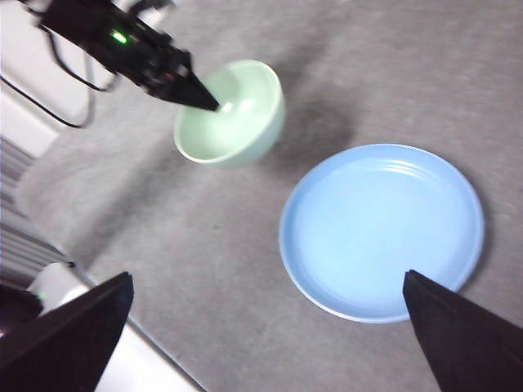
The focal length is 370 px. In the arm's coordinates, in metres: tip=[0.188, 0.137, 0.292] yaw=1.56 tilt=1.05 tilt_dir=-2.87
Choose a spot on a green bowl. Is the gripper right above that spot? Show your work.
Green bowl: pixel (231, 136)
Where the gripper would land: (396, 390)
Gap right in the image ≈ -0.133 m
Gap up in the image ≈ 0.275 m
Image right, in the arm's axes = (cos(yaw), sin(yaw)) = (cos(1.56), sin(1.56)) = (0.011, 1.000)
Image up, in the arm's axes = (-sin(yaw), cos(yaw)) = (-1.000, 0.011)
Move = gap right × image right + gap up × image up = -0.133 × (0.011, 1.000) + 0.275 × (-1.000, 0.011) = (-0.276, -0.130) m
Target = tip + move = (0.188, 0.137) + (-0.276, -0.130) = (-0.088, 0.007) m
Distance to move = √((-0.276)² + (-0.130)²) = 0.305 m
Lined up (within 0.02 m)? 0.305 ≥ 0.02, so no
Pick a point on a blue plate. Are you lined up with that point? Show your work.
Blue plate: pixel (380, 211)
Where the gripper would land: (396, 390)
Gap right in the image ≈ 0.017 m, after correcting for the viewing angle (in raw pixels, the point is left of the landing spot)
Gap up in the image ≈ 0.171 m
Image right, in the arm's axes = (cos(yaw), sin(yaw)) = (cos(1.56), sin(1.56)) = (0.011, 1.000)
Image up, in the arm's axes = (-sin(yaw), cos(yaw)) = (-1.000, 0.011)
Move = gap right × image right + gap up × image up = 0.017 × (0.011, 1.000) + 0.171 × (-1.000, 0.011) = (-0.171, 0.019) m
Target = tip + move = (0.188, 0.137) + (-0.171, 0.019) = (0.017, 0.156) m
Distance to move = √((-0.171)² + 0.019²) = 0.172 m
Lined up (within 0.02 m)? 0.172 ≥ 0.02, so no
